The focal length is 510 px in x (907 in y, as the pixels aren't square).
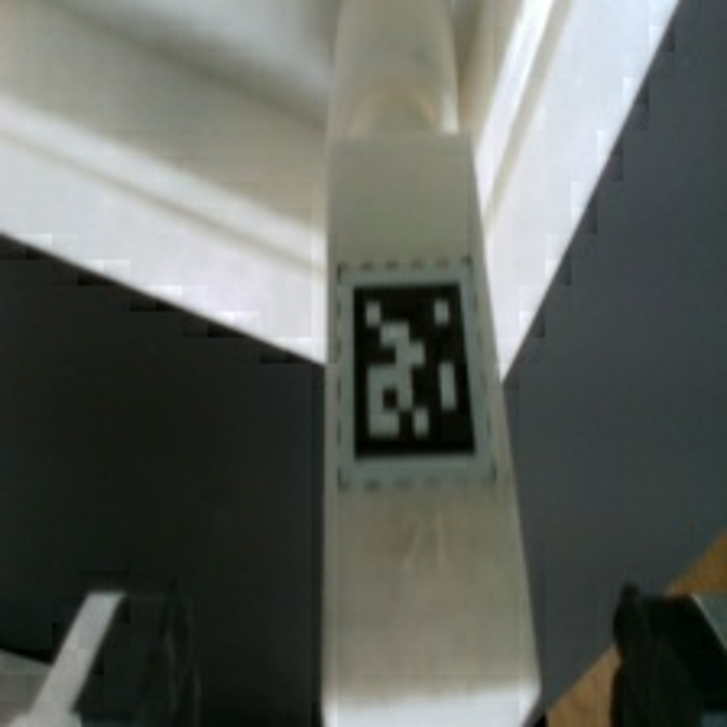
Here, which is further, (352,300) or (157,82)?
(157,82)

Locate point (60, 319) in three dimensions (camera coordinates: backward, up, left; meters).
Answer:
(-0.199, 0.008, 0.119)

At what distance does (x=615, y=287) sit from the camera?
0.18m

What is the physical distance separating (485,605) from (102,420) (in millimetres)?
204

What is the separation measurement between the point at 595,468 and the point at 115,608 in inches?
7.96

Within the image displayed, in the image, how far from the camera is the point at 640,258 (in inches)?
6.77

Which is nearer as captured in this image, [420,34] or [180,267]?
[420,34]

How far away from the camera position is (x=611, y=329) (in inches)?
7.36

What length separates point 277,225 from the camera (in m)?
0.14

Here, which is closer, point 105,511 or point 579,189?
point 579,189

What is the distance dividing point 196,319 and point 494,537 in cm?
14.7

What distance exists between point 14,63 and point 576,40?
13.3 cm

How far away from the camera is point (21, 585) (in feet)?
1.01

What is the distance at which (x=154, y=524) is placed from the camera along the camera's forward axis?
267mm

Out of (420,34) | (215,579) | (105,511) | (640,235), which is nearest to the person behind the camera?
(420,34)

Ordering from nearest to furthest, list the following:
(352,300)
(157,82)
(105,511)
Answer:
(352,300), (157,82), (105,511)

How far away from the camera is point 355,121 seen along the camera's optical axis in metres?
0.12

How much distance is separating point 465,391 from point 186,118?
0.09 m

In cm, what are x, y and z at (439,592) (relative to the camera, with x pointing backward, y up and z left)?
(-7.5, -1.9, -1.0)

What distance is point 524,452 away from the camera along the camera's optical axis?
22.3cm

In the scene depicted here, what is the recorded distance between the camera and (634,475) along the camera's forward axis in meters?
0.23

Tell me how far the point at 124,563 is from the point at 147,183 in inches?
7.73

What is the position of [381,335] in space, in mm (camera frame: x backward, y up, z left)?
(-90, 2, -2)
